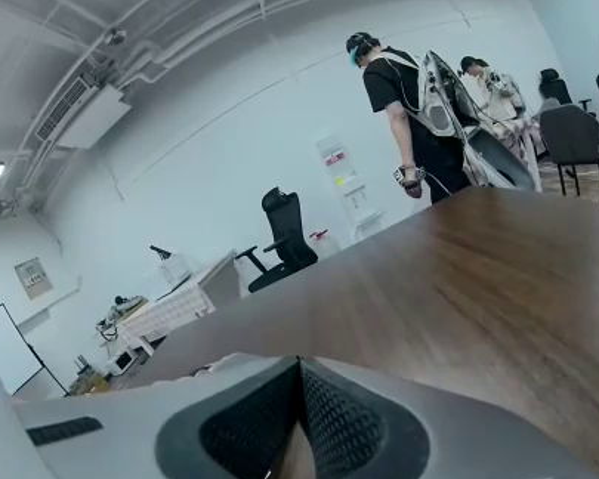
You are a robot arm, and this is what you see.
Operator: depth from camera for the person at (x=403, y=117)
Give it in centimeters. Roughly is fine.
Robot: 96 cm
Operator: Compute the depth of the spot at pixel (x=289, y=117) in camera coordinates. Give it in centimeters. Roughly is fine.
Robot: 218 cm
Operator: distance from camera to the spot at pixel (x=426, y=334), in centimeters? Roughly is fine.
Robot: 25 cm
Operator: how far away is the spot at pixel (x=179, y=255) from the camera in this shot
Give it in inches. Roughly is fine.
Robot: 83 in
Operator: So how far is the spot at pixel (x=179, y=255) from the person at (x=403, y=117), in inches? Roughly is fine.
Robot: 87 in
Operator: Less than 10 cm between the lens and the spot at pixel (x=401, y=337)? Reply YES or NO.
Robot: NO
